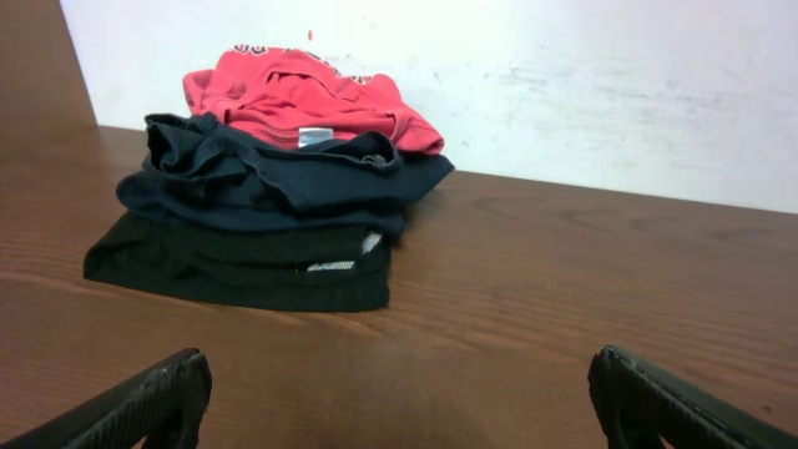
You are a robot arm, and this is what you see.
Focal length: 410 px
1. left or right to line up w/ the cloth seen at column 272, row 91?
It's left for the cloth seen at column 272, row 91.
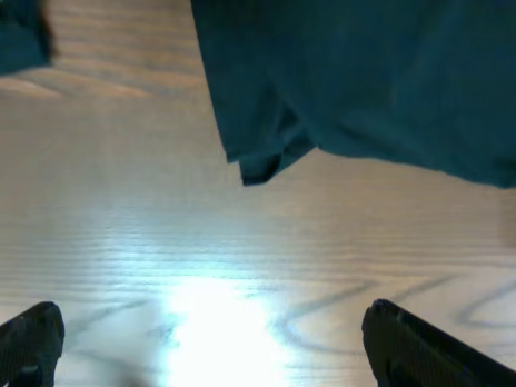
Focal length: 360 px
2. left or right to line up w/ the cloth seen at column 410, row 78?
It's right for the cloth seen at column 410, row 78.
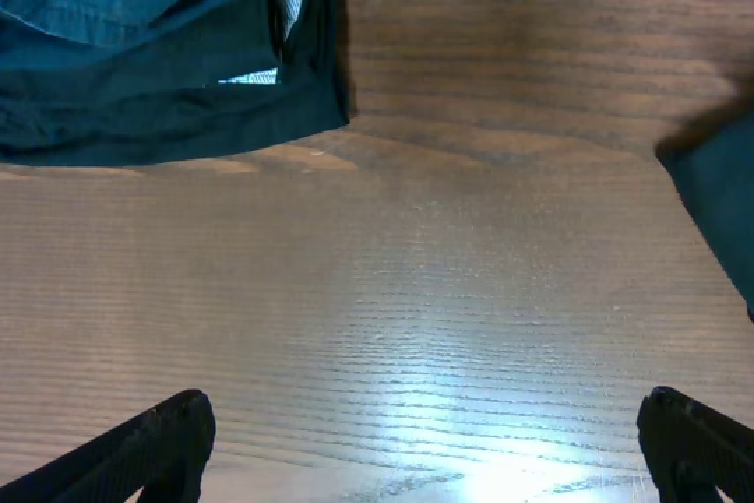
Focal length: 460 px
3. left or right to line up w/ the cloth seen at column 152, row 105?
It's left for the cloth seen at column 152, row 105.
